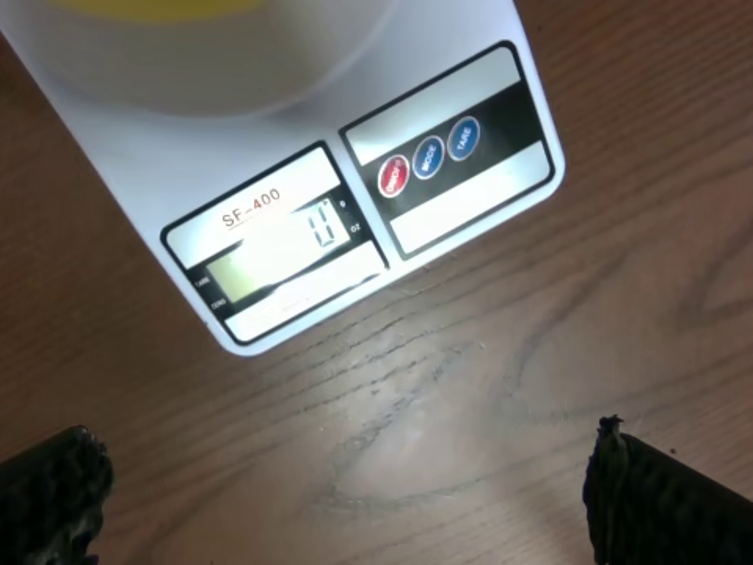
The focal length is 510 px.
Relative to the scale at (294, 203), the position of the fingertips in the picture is lower.
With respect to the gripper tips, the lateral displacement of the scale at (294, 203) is 0.8 inches to the left.
